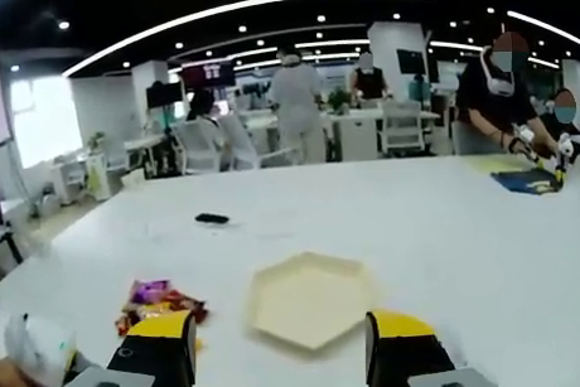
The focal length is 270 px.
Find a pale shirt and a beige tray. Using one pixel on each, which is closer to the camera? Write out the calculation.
Pale shirt: at (294, 85), depth ≈ 224.9 cm
Beige tray: at (308, 299), depth ≈ 41.7 cm
Depths: 41.7 < 224.9
Closer to the camera: beige tray
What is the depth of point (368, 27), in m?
4.698
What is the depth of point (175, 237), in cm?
68.7
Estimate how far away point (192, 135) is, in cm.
225.1
